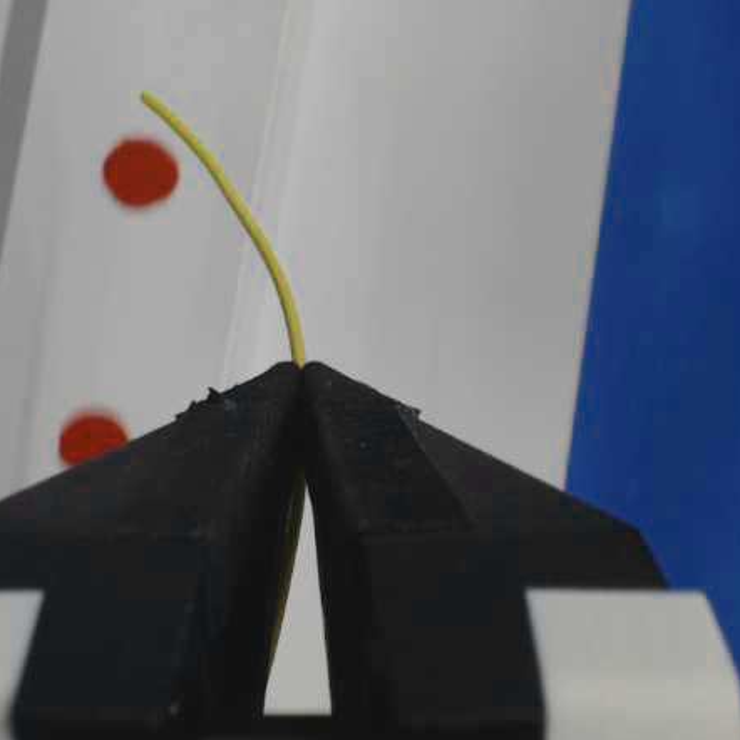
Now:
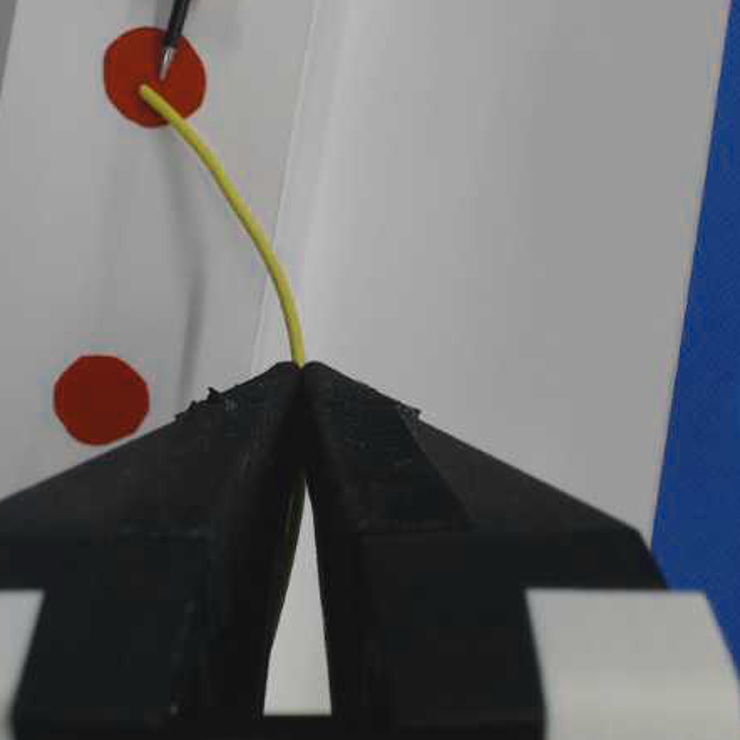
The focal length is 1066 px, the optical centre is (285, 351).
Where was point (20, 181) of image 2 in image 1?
[77, 10]
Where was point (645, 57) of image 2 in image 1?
out of view
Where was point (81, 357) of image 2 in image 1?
[123, 145]
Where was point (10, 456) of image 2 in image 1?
[67, 224]
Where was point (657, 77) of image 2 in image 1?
out of view
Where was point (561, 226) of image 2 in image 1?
[504, 69]
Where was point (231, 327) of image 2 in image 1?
[241, 124]
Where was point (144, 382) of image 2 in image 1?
[173, 166]
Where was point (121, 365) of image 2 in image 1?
[155, 152]
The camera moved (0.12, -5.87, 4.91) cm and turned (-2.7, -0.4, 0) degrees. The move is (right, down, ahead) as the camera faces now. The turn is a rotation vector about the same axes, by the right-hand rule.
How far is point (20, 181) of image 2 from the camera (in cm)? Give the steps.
In image 1: (77, 10)
Lens distortion: small
With the camera's turn undone = (77, 10) rotated by (2.7, 0.4, 0) degrees = (81, -46)
Disparity in y = -46 - 181 = -227 px
Pixels from centre = -46 - 351 = -397 px
Depth = (focal length * move down - pixels from centre * move ahead) / disparity = (1066 * (-5.87) - (-397) * 4.91) / (-227) = (-6257.42 - (-1949.27)) / (-227) = -4308.15 / (-227) = 19.0 cm
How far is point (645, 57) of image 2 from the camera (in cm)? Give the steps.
In image 1: out of view, so can't triangulate
Depth by eye ~ 21.8 cm
